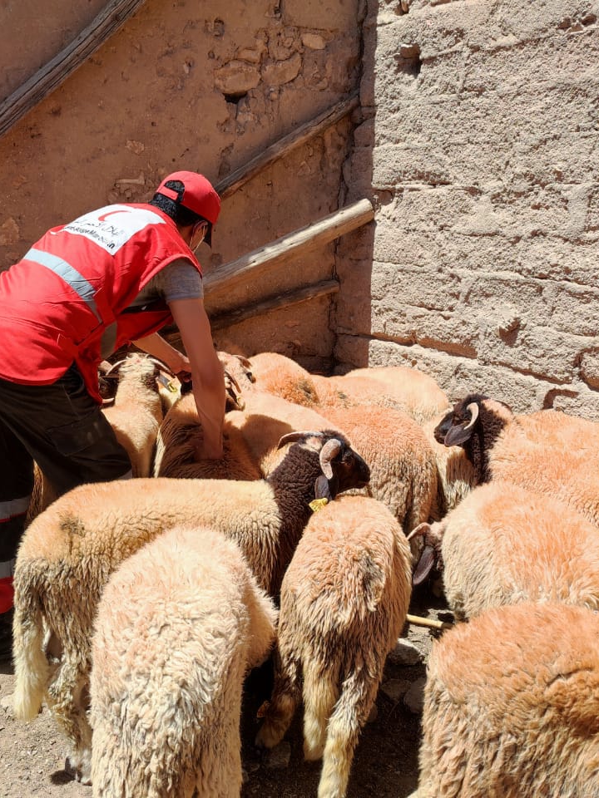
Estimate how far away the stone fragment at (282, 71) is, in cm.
589.1
